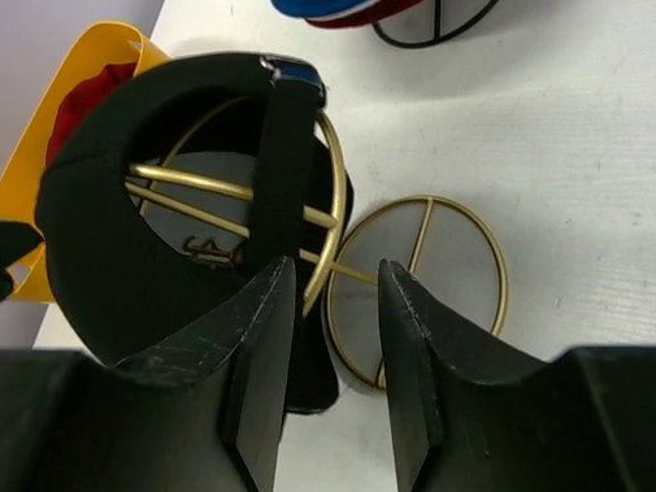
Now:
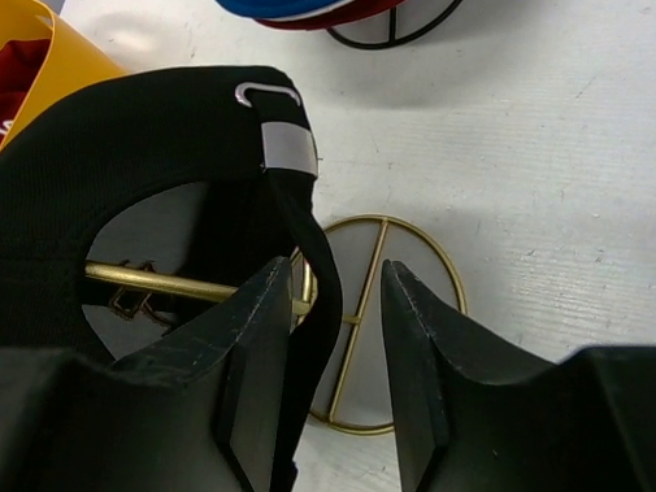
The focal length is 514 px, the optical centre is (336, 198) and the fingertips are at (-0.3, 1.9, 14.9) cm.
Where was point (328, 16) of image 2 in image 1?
[369, 11]
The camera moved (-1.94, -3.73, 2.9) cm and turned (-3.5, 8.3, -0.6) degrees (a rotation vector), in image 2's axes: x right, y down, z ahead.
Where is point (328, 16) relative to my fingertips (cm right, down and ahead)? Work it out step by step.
Same point in image 1: (369, 11)
Lens distortion: small
Corrected for the turn = (369, 11) rotated by (3.5, -8.3, 0.6) degrees = (296, -26)
Parallax in y = -26 − 16 = -42 px
Pixels from centre = -26 − 198 = -224 px
Depth = (focal length × move down − pixels from centre × move ahead) / parallax = (514 × (-3.73) − (-224) × 2.9) / (-42) = (-1917.22 − (-649.6)) / (-42) = -1267.62 / (-42) = 30.2 cm
Right of the camera = (x − centre x) × depth / focal length = (328 − 336) × 30.2 / 514 = -0.5 cm
Down from the camera = (y − centre y) × depth / focal length = (16 − 198) × 30.2 / 514 = -10.7 cm
From the fingertips = (right, down, depth) − fingertips = (-0.5, -10.7, 30.2) − (-0.3, 1.9, 14.9) = (-0.2, -12.6, 15.3) cm
Between the fingers? no
